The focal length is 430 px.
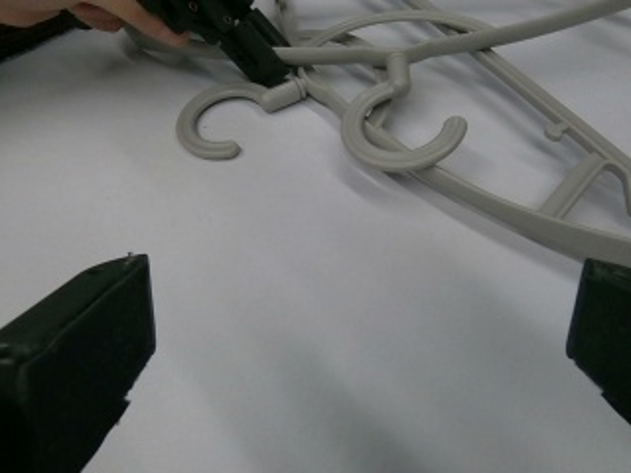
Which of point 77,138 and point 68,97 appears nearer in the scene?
point 77,138

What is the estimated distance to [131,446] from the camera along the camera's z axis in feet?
0.535

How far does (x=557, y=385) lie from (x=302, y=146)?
0.568 feet

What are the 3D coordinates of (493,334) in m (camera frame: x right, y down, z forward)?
(0.074, 0.041, 0.178)

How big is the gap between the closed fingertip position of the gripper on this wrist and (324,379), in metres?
0.079

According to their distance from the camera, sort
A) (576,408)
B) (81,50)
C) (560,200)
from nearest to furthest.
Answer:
(576,408), (560,200), (81,50)

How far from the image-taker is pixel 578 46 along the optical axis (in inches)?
11.43

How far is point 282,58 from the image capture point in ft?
0.899

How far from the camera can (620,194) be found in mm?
215

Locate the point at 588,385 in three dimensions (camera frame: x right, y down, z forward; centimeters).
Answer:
(10.5, 5.7, 16.3)

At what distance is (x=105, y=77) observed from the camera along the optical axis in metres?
0.310

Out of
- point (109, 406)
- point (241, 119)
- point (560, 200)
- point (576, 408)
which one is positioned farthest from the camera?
point (241, 119)

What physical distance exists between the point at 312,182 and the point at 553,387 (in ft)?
0.480

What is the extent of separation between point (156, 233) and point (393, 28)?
0.758 feet

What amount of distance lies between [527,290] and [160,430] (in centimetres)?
16.3

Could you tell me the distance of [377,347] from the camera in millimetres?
178

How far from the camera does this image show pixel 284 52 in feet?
0.896

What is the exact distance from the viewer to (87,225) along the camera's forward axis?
230 mm

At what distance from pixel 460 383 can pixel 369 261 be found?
0.217 ft

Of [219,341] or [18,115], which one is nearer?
[219,341]

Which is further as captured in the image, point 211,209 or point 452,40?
point 452,40

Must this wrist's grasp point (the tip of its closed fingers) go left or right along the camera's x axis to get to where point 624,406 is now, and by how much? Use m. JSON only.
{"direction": "right", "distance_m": 0.048}

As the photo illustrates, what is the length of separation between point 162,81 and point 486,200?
232 millimetres

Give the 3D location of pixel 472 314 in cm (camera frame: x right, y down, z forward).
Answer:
(6.7, 3.3, 18.4)

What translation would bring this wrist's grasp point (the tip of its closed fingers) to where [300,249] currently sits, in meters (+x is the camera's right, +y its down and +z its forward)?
(-0.016, 0.000, 0.098)

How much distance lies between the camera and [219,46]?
0.863 ft

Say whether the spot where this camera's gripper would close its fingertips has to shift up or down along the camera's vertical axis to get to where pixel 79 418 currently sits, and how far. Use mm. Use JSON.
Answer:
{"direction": "down", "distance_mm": 21}
